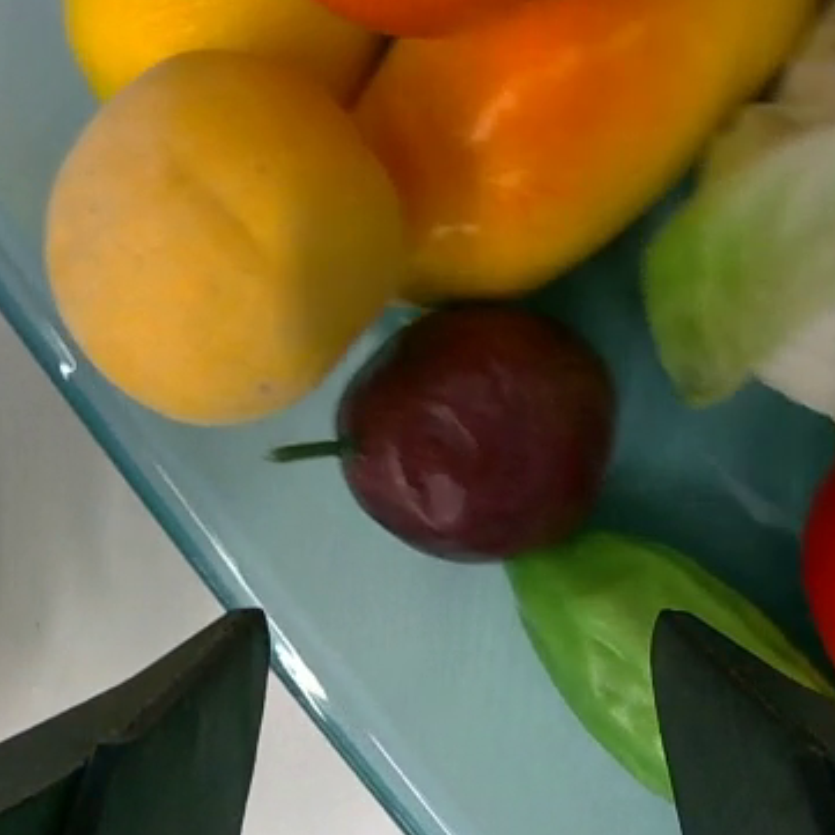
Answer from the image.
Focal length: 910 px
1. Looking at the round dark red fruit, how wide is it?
6.0 cm wide.
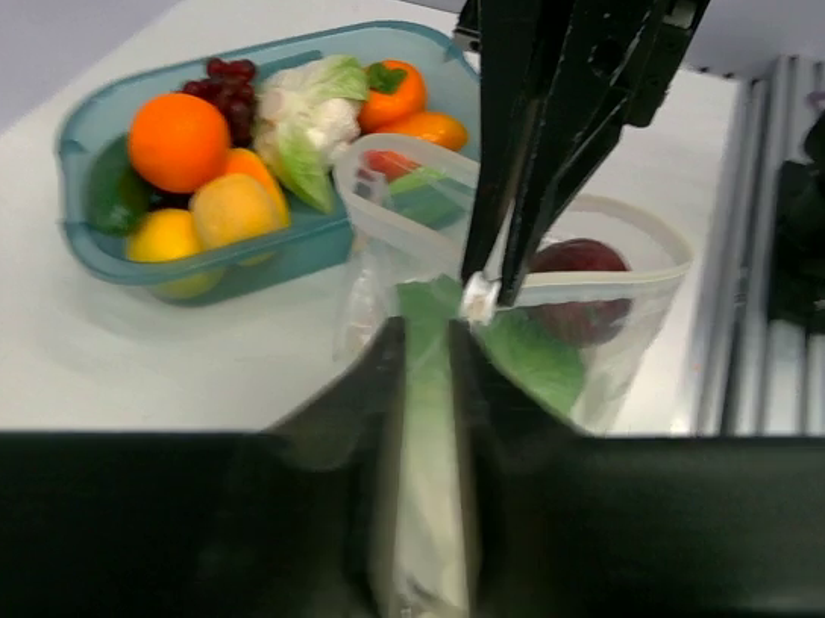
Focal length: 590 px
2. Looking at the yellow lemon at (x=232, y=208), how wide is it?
5.5 cm wide.
